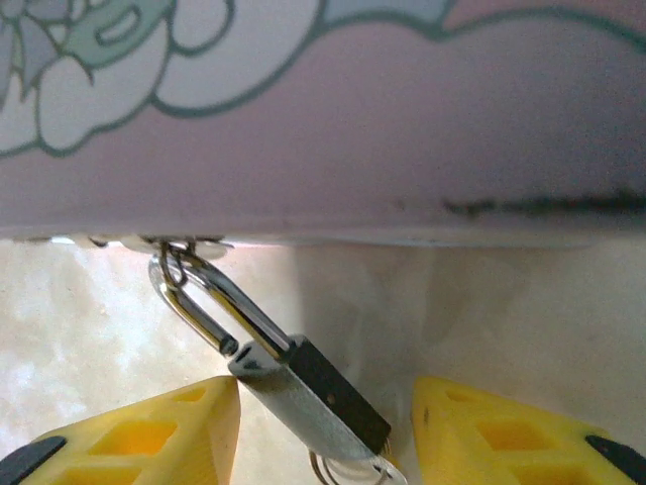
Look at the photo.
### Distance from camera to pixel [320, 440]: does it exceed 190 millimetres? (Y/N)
N

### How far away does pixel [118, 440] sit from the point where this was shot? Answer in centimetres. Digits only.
6.8

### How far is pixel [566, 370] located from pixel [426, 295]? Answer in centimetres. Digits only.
3.4

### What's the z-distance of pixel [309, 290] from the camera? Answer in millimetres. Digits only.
112

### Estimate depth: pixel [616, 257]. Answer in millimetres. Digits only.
85

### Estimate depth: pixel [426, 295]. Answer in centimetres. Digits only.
10.0

